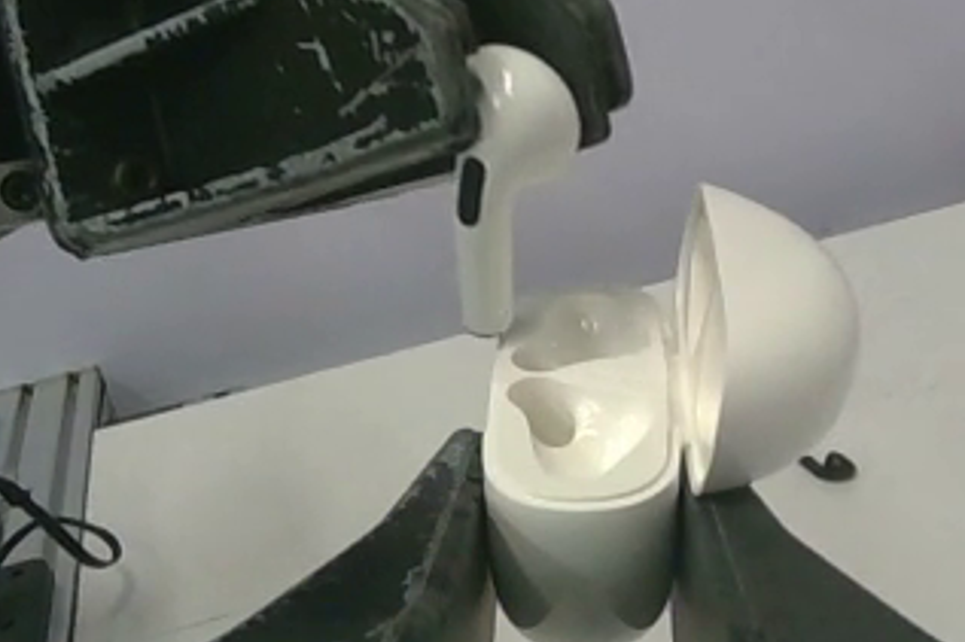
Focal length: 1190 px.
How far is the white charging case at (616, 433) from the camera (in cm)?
12.3
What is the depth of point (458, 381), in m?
0.71
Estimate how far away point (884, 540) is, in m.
0.54
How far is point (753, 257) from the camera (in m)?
0.12
